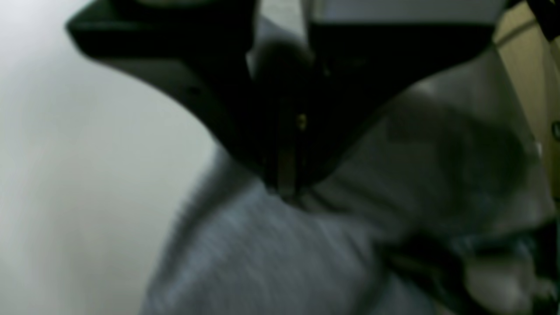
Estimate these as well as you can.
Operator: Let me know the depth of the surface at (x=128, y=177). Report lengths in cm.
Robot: Roughly 14.1 centimetres.
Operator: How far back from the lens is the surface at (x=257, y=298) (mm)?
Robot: Roughly 163 millimetres.
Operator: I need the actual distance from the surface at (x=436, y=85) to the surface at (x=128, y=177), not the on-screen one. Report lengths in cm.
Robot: Roughly 21.6 centimetres.
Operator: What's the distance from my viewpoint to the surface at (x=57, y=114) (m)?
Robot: Roughly 0.130 metres.
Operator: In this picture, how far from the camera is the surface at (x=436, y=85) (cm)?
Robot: Roughly 17.3 centimetres.
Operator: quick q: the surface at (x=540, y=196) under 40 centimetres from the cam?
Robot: Yes.
